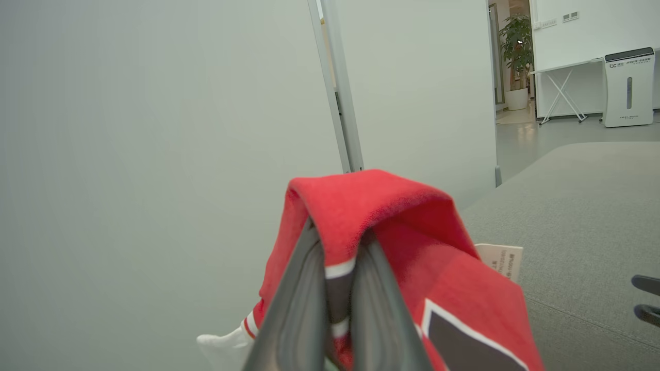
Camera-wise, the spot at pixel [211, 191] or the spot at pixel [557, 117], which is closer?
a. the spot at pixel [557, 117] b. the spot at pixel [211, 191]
b
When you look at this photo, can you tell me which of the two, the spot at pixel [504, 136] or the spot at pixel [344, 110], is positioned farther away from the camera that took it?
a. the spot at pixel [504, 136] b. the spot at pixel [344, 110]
a
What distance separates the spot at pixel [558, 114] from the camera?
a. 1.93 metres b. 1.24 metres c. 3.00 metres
c
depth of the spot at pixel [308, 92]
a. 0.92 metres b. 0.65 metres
b
